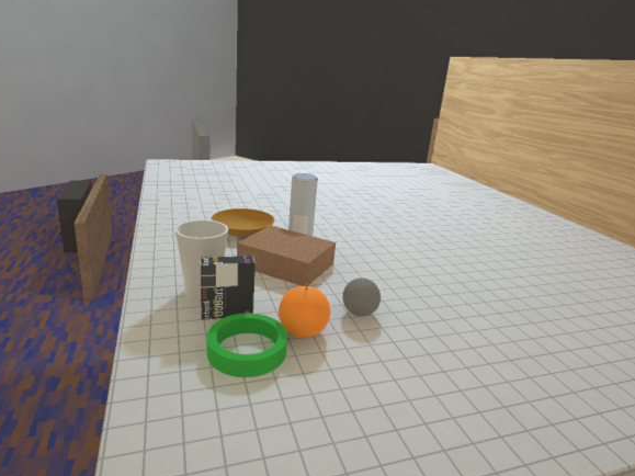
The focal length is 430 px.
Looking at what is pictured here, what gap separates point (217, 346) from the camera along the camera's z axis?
1.674ft

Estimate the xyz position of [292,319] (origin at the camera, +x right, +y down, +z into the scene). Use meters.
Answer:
(-0.033, 0.104, 0.550)

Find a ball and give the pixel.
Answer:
[361, 296]

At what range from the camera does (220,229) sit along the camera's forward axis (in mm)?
658

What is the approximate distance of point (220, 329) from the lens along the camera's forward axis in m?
0.55

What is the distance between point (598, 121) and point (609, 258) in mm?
384

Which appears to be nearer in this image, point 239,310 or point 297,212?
point 239,310

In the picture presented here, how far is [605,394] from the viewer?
52.5 cm

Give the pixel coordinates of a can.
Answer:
[303,203]

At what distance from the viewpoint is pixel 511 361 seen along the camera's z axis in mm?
571

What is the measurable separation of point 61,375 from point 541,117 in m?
1.86

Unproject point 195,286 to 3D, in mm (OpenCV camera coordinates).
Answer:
(-180, 72, 634)

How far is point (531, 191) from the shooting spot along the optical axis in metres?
1.32

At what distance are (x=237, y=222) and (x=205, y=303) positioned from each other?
0.38 metres

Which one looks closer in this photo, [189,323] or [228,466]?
[228,466]

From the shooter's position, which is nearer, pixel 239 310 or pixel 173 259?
pixel 239 310

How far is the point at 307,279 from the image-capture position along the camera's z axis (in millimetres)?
705

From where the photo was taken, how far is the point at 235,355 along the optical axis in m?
0.50

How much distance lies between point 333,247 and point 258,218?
0.796 feet

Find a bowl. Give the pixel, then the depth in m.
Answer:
(244, 221), 0.953 m
